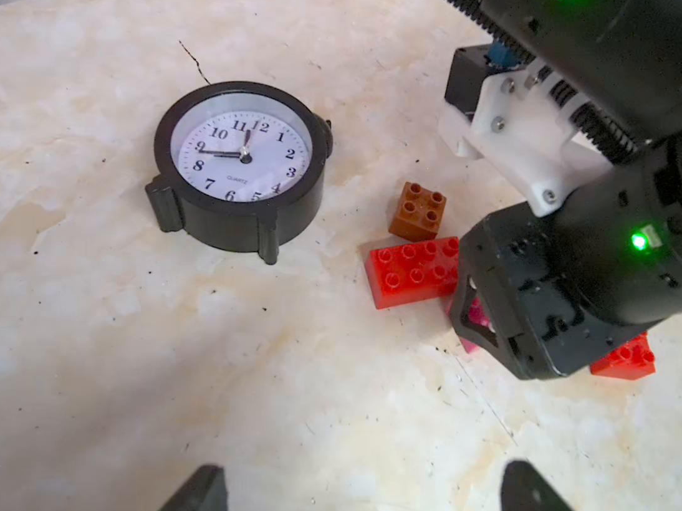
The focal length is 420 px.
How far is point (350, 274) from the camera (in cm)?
27.9
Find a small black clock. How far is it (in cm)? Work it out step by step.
Position in the image: (245, 146)
Opposite edges: (155, 139), (321, 191)
Apparent span = √((321 - 155)² + (191 - 139)²) = 174 px
Real span ≈ 10.4 cm
Depth = focal length × real span / apparent span = 420 × 10.4 / 174 = 25.1 cm
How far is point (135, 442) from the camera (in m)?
0.212
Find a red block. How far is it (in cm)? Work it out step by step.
Position in the image: (415, 270)
Opposite edges: (409, 244), (420, 300)
Apparent span = √((420 - 409)² + (300 - 244)²) = 57 px
Real span ≈ 3.4 cm
Depth = focal length × real span / apparent span = 420 × 3.4 / 57 = 25.1 cm
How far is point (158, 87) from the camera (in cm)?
32.6
